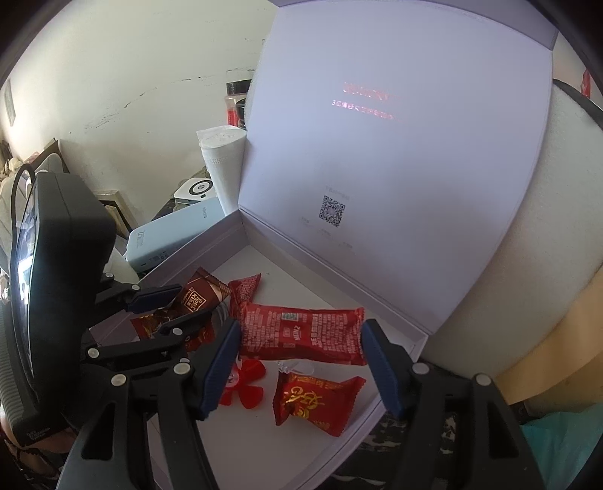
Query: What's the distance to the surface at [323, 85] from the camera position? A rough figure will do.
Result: about 13 cm
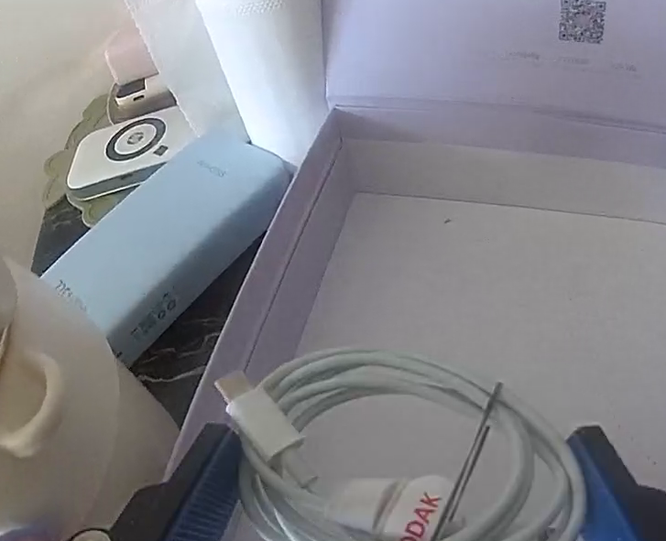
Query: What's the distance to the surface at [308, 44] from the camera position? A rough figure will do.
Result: about 23 cm
